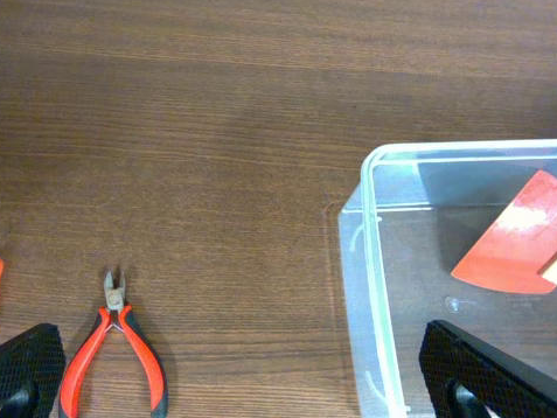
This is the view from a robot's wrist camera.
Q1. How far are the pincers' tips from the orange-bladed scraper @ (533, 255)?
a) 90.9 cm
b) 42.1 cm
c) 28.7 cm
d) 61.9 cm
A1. c

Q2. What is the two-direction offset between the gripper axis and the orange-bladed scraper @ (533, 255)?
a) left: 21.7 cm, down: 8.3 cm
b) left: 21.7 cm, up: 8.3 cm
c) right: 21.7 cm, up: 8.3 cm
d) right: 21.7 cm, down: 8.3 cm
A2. d

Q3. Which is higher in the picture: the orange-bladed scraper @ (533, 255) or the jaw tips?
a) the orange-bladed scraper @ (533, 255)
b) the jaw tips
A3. a

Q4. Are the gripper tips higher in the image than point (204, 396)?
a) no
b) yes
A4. b

